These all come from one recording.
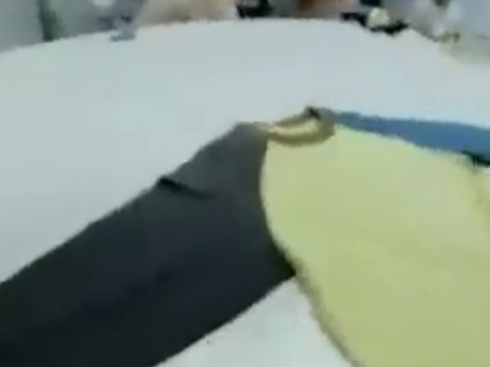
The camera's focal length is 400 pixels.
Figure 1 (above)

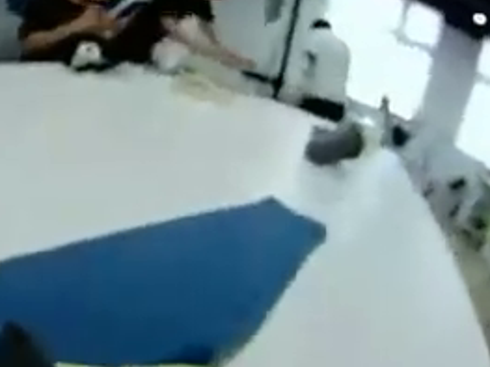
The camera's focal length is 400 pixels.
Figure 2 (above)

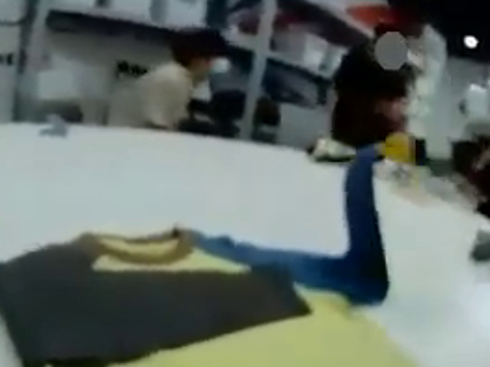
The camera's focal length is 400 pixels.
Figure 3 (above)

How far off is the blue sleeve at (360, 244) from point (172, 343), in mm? 314 mm
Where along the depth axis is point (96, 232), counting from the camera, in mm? 447 mm
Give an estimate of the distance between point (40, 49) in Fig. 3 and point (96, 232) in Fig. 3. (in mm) 1893 mm
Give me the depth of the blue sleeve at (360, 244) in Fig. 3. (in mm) 515 mm
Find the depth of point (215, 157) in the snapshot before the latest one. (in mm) 584 mm
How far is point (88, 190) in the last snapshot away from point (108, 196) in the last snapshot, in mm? 37 mm
